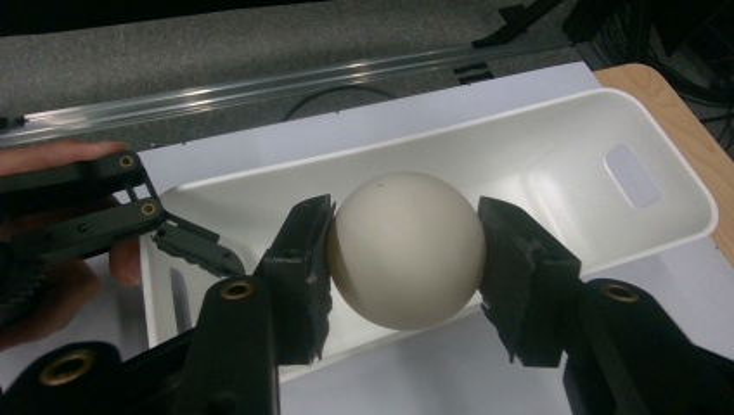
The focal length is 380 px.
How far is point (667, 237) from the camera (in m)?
0.199
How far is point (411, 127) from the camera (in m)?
0.320
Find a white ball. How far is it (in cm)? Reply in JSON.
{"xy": [405, 234], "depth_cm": 8.4}
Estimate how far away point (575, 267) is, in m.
0.071
